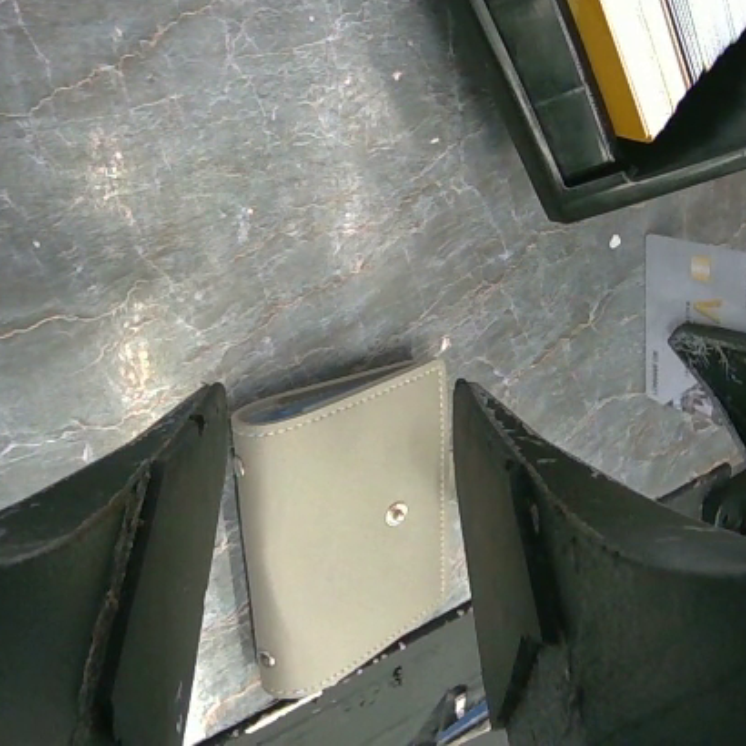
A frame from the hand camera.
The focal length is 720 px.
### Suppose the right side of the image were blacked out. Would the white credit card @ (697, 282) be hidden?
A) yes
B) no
A

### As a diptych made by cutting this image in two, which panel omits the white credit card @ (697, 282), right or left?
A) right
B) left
B

